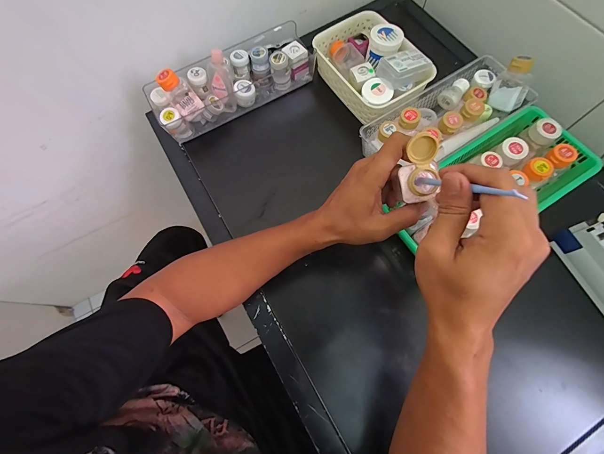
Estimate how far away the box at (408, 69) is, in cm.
46.5
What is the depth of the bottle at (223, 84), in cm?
49.1
